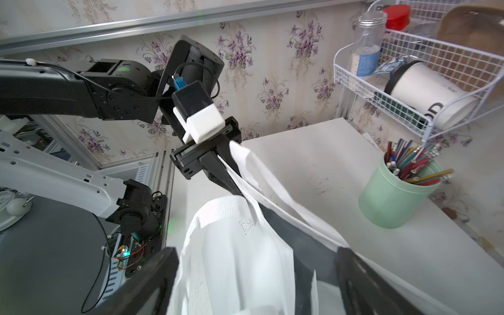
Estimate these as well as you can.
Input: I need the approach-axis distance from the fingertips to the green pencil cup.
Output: Still 23.5 cm.
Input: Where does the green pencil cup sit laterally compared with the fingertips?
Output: Probably 28.6 cm right.
